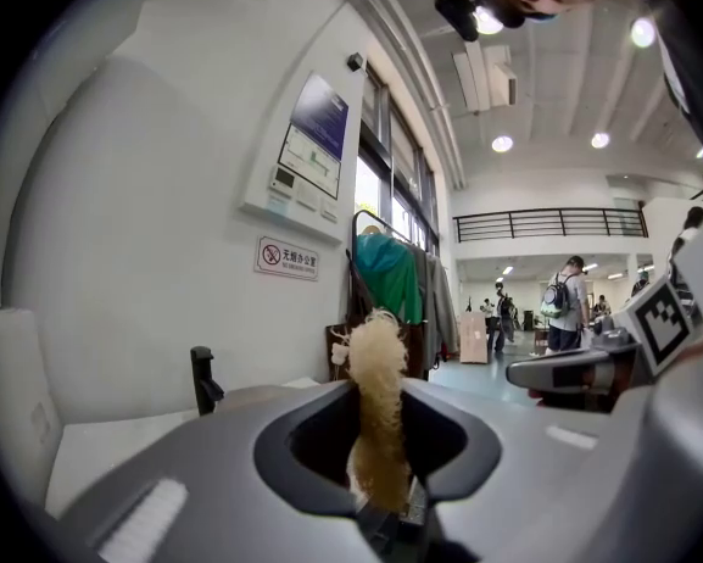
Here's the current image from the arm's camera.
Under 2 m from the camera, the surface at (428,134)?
no
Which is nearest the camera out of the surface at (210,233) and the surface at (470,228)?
surface at (210,233)
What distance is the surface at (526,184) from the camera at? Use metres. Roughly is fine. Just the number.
3.5
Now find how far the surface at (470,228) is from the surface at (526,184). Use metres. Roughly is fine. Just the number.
2.2
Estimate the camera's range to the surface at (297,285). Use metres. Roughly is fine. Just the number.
0.6
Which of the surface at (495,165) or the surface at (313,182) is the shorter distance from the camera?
surface at (313,182)
